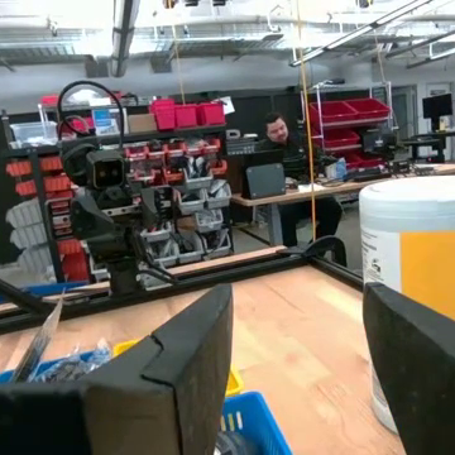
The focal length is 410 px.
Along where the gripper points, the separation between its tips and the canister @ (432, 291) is 172 mm.
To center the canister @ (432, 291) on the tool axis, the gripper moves 120 mm to the right and 95 mm down.
